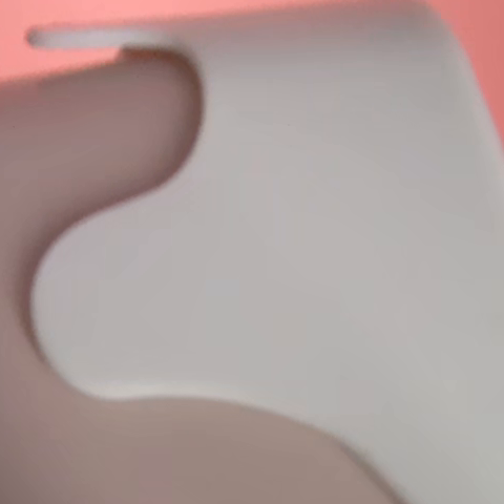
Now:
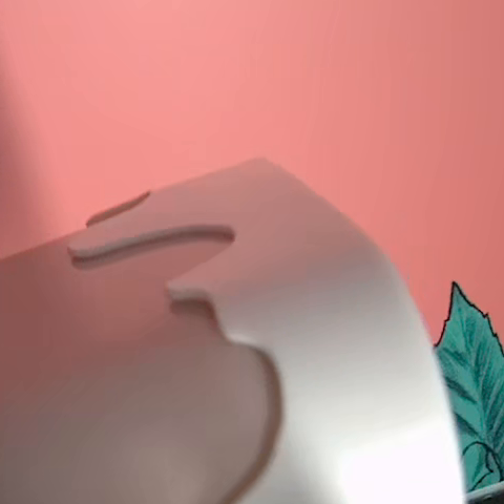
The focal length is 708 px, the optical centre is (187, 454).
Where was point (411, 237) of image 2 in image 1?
hidden
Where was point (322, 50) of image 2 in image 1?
hidden
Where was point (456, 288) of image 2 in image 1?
hidden
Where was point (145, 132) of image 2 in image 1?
hidden
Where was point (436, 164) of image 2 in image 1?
hidden
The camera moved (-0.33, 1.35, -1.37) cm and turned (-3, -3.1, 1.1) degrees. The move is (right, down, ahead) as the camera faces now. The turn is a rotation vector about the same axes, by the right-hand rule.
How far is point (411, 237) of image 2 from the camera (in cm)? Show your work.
In image 1: hidden, so can't triangulate
Depth by eye: about 53.0 cm
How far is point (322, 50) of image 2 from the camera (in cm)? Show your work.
In image 1: hidden, so can't triangulate
Depth by eye: about 41.7 cm
